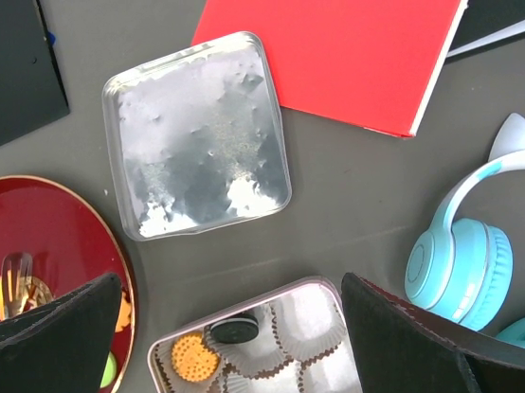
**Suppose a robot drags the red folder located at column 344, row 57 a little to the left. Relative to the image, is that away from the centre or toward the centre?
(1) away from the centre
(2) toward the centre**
(2) toward the centre

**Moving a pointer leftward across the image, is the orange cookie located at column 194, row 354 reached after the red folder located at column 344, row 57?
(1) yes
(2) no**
(1) yes

